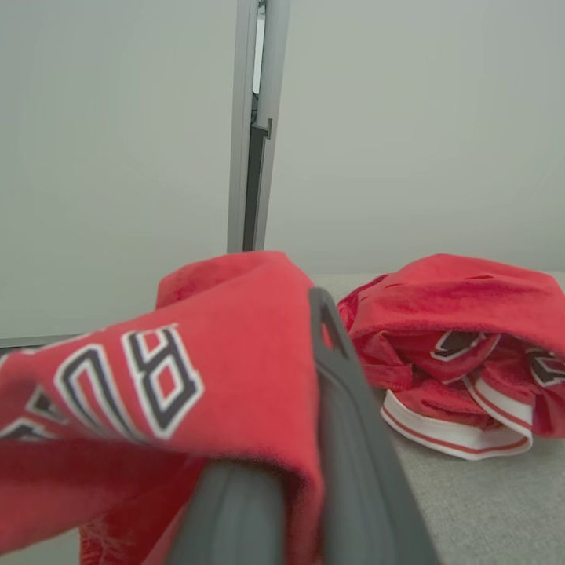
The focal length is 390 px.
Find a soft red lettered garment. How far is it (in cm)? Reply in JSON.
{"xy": [496, 369], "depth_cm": 22.7}
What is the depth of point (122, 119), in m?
0.589
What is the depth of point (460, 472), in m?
0.242
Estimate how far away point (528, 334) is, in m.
0.202
